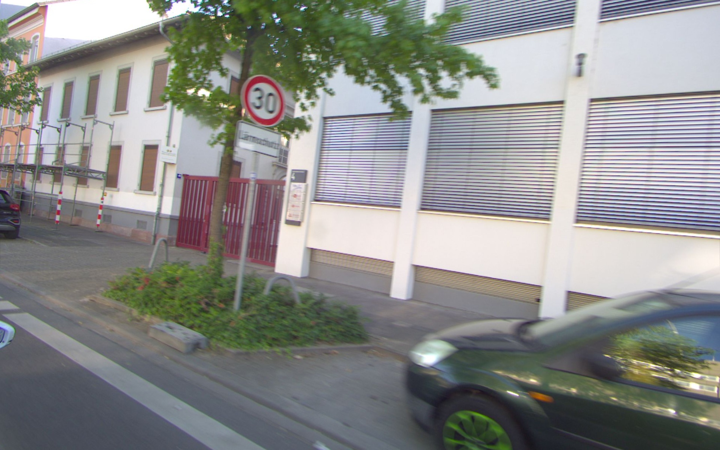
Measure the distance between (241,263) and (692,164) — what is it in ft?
37.2

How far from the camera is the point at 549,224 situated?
711 centimetres

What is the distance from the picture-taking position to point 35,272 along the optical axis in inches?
288

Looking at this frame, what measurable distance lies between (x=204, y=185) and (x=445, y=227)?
10.4 meters

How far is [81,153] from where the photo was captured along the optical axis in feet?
56.1

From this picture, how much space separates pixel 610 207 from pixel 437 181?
338cm

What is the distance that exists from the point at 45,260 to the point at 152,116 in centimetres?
778

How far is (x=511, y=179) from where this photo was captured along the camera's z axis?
7.64 m

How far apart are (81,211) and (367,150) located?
15631 millimetres

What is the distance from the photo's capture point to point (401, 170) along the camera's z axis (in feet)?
29.4

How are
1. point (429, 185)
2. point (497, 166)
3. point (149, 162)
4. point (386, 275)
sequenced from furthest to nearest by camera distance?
point (149, 162), point (386, 275), point (429, 185), point (497, 166)

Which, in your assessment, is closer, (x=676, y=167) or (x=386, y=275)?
(x=676, y=167)

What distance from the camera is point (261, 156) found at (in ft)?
15.2

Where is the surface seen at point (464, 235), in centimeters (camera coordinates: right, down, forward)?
(222, 2, 801)

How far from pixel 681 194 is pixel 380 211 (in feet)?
18.7

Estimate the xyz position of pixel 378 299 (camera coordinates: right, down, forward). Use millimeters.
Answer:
(376, 1416, 8510)

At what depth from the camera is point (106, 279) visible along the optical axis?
24.3ft

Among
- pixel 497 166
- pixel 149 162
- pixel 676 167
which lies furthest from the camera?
pixel 149 162

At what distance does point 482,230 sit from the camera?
784 centimetres

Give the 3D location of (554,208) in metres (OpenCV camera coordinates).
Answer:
(3.69, -0.48, 7.07)

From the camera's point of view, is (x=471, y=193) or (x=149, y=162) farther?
(x=149, y=162)

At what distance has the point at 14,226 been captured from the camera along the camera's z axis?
10916mm
